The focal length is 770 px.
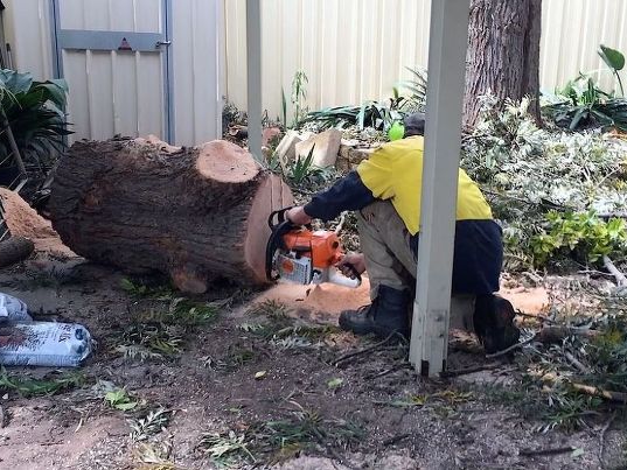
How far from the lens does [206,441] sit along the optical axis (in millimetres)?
2794

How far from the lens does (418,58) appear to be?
29.2 ft

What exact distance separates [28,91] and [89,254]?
7.17 ft

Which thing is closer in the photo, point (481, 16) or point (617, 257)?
point (617, 257)

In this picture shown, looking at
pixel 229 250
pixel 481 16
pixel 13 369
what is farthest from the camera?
pixel 481 16

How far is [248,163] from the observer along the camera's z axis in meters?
4.24

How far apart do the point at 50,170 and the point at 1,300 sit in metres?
3.00

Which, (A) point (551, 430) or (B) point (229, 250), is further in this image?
(B) point (229, 250)

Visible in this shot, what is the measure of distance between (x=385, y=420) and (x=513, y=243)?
223cm

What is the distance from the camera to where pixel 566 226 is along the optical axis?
15.7ft

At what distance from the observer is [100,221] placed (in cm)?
444

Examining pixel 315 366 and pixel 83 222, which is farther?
pixel 83 222

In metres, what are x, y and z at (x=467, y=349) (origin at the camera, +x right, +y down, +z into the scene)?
(0.72, 0.54, 3.60)

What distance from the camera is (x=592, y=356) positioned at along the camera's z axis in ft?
10.6

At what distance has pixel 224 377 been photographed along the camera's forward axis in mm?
3349

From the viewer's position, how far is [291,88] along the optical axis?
8858mm

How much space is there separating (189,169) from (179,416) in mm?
1583

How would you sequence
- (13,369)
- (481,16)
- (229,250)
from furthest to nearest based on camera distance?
(481,16) > (229,250) > (13,369)

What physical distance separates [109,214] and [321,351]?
63.7 inches

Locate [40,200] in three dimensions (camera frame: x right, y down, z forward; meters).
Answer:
(-2.14, -0.27, 5.99)

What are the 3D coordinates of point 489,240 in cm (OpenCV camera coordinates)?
(80, 3, 347)

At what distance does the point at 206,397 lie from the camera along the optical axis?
316 cm

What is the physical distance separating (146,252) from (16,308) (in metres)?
0.89
